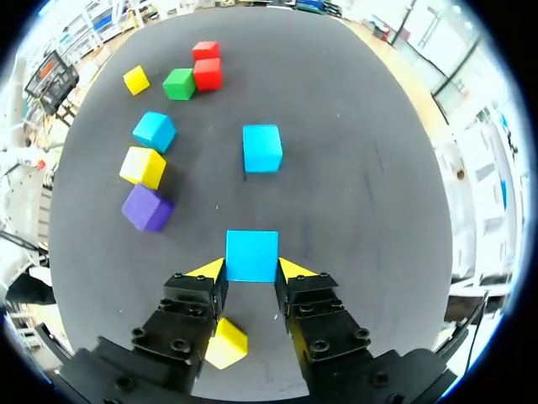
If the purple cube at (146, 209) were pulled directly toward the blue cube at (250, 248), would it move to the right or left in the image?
right

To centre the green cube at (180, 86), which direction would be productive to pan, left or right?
left

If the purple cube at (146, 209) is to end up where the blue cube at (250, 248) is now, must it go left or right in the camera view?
right

